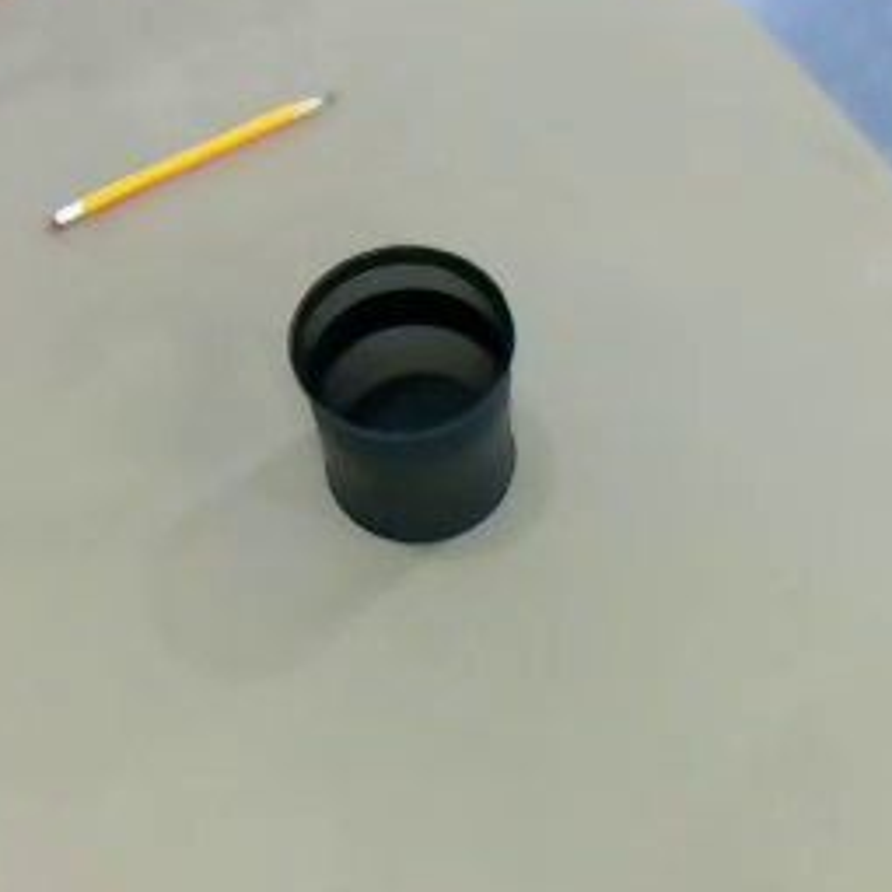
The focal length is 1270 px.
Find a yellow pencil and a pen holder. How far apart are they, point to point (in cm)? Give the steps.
Yellow pencil: pixel (246, 131), depth ≈ 60.5 cm
Pen holder: pixel (404, 337), depth ≈ 51.0 cm
Difference in the image plane ≈ 15.5 cm
Depth difference = 60.5 - 51.0 = 9.5 cm
Distance = √(difference in the image plane² + depth difference²) = √(15.5² + 9.5²) = 18.2 cm
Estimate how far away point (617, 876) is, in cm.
48.1
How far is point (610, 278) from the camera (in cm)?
57.3
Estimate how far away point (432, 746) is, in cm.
50.1
